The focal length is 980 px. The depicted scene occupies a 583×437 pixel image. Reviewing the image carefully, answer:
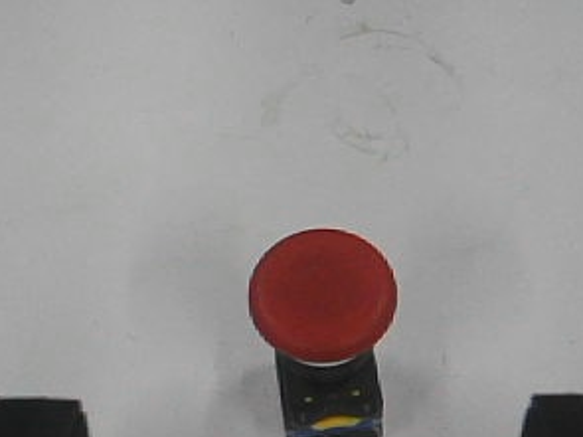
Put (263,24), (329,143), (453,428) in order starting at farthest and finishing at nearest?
(263,24), (329,143), (453,428)

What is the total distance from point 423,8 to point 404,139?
0.220ft

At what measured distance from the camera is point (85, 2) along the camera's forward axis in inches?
16.12

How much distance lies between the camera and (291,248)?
10.09 inches

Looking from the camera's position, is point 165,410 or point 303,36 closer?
point 165,410

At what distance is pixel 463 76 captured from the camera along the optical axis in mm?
384

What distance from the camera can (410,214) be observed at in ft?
1.158

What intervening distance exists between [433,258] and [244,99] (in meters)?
0.099

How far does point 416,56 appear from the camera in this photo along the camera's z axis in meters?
0.389

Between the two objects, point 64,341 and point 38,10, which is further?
point 38,10

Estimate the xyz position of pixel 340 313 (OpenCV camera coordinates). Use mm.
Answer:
(12, 24, 246)

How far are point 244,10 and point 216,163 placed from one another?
7.7 centimetres

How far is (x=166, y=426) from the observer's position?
31.3 cm

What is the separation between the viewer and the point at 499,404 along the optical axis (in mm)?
315

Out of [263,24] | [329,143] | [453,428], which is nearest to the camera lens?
[453,428]

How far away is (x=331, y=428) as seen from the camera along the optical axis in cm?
27.9

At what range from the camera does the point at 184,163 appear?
36.5 cm

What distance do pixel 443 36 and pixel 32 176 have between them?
0.171m

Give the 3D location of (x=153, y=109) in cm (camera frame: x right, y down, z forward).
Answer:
(-5.4, -4.2, 37.8)

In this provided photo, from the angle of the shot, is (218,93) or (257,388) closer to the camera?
(257,388)

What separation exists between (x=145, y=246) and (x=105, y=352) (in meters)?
0.042

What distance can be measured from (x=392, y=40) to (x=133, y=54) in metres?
0.105

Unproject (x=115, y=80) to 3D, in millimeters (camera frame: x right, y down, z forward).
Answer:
(-70, -55, 386)
